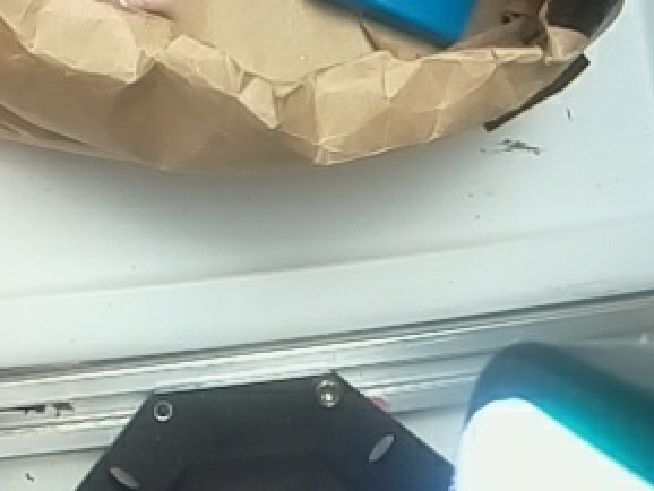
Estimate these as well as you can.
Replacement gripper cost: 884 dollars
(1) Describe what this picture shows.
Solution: A crumpled brown paper bag with something blue in it rests on a white surface, with a metal rail, a black part with screws and a shiny teal and white object nearer the camera.
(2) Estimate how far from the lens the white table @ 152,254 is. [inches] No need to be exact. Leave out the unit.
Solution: 11
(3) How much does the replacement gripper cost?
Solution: The replacement gripper costs 884 dollars.
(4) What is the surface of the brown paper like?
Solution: The brown paper is crumpled, with many creases and folds.
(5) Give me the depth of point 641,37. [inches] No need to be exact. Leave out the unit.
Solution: 12
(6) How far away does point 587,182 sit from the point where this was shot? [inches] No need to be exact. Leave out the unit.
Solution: 12
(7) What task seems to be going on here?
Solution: The robot may be putting things into or taking them out of the brown paper bag, but the photo doesn't make it certain.
